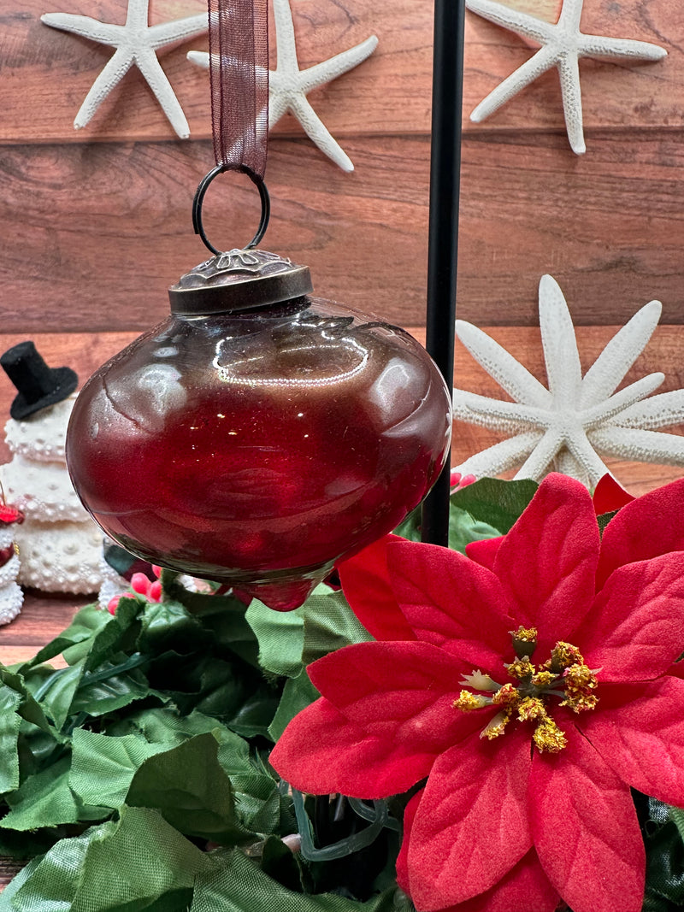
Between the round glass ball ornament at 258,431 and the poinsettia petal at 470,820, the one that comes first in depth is the round glass ball ornament.
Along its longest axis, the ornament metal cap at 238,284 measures 0.029m.
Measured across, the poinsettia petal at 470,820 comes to 0.026m.
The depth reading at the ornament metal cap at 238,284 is 0.262m.
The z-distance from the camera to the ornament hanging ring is 0.280m.
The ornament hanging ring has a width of 0.017m.
